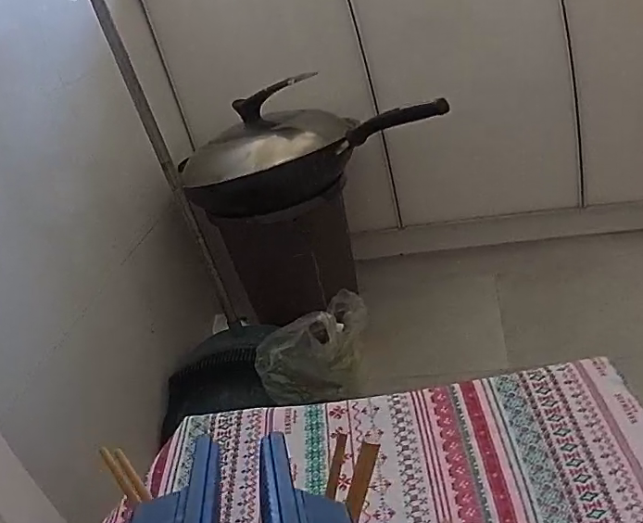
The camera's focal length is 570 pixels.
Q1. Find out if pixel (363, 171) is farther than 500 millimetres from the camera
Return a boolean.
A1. true

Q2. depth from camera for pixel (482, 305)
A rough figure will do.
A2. around 106 centimetres

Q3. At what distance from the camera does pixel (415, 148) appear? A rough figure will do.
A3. around 111 centimetres

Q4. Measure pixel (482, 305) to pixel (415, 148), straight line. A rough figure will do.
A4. around 33 centimetres

